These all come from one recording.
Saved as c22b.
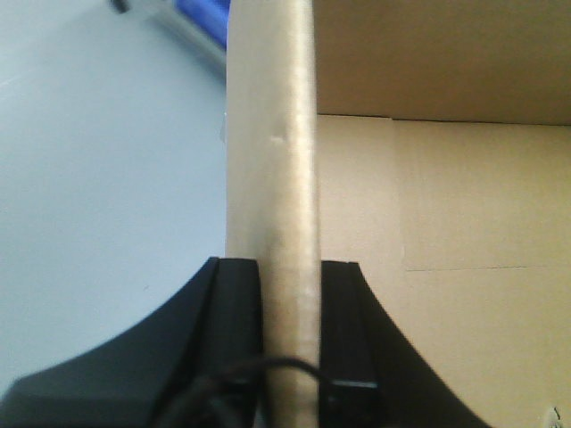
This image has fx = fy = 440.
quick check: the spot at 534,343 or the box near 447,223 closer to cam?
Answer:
the spot at 534,343
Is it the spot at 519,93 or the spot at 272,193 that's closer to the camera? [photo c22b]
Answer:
the spot at 272,193
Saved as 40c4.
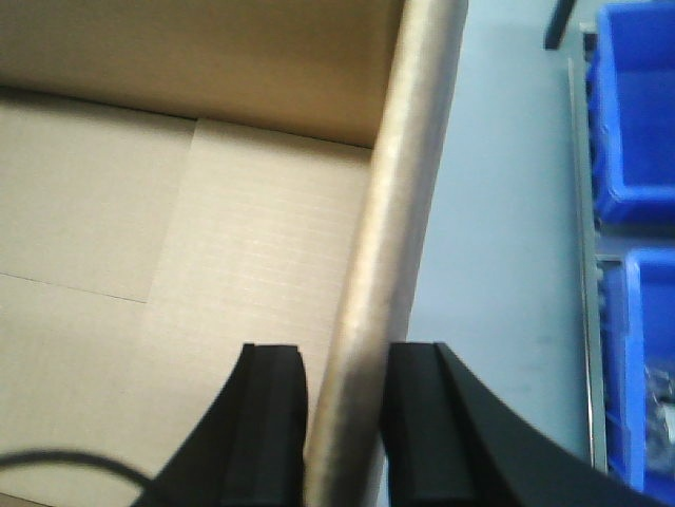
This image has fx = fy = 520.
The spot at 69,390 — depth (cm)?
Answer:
about 32.0 cm
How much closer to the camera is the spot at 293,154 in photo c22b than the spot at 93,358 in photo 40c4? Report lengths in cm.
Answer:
21.6 cm
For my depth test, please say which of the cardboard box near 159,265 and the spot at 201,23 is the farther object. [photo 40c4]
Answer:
the cardboard box near 159,265
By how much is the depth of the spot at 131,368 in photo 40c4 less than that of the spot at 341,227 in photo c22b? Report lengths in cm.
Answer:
8.8 cm
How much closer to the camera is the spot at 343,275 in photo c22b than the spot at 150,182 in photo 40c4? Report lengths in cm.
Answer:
24.1 cm
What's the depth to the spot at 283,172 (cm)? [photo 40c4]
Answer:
about 33.0 cm
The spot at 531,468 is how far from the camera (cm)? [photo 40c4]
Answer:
about 7.0 cm
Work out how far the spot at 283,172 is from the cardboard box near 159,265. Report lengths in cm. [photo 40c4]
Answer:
about 9.8 cm
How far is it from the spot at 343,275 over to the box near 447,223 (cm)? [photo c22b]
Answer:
about 37.8 cm
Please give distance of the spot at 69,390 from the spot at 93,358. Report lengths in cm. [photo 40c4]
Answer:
about 2.4 cm
